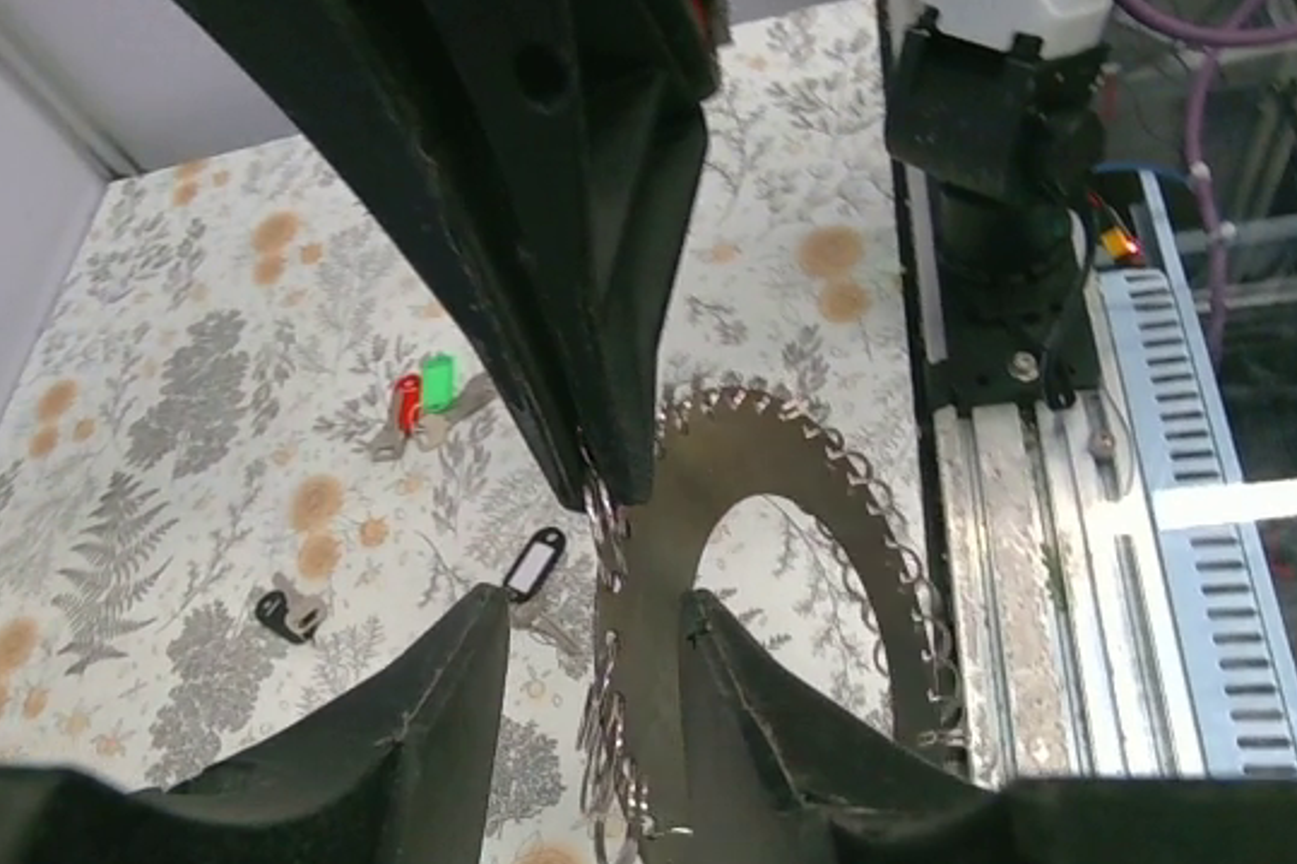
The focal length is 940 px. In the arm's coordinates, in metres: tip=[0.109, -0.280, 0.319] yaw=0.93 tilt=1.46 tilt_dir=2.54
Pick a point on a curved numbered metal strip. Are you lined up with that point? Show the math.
Curved numbered metal strip: at (732, 446)
Where the gripper would land, going straight down: (621, 660)
Offset right in the picture ≈ 0.019 m
Offset up in the picture ≈ 0.063 m
Picture right, in the arm's axes = (cos(yaw), sin(yaw)) = (cos(0.93), sin(0.93)) = (0.598, 0.802)
Picture up, in the arm's axes = (-sin(yaw), cos(yaw)) = (-0.802, 0.598)
Move = offset right · picture right + offset up · picture up = 0.019 · (0.598, 0.802) + 0.063 · (-0.802, 0.598) = (-0.039, 0.053) m
Target = tip + move = (0.109, -0.280) + (-0.039, 0.053) = (0.070, -0.227) m
Distance to move = √((-0.039)² + 0.053²) = 0.066 m
Lined up (within 0.02 m)? 0.066 ≥ 0.02, so no
